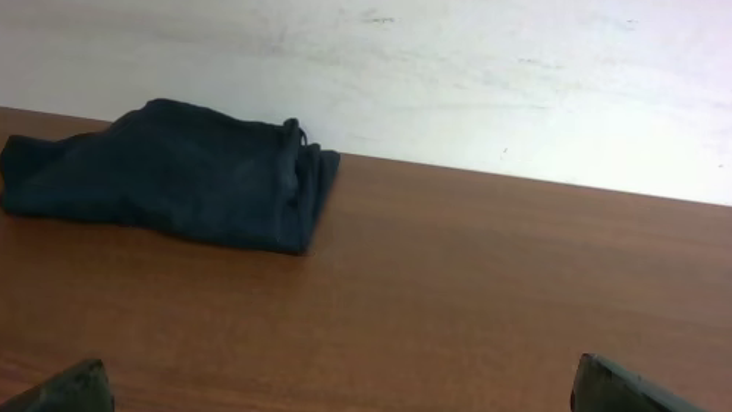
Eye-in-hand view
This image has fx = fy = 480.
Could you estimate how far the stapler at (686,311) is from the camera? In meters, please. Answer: I can't tell, because I don't see any stapler.
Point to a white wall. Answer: (462,52)
